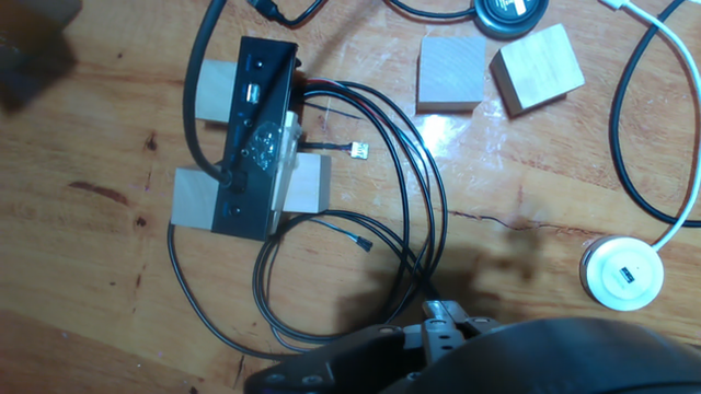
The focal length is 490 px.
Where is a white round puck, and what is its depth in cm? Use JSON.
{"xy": [621, 269], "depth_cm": 39.9}
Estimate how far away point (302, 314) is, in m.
0.452
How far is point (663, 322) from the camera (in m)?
0.417
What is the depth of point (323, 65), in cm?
44.1
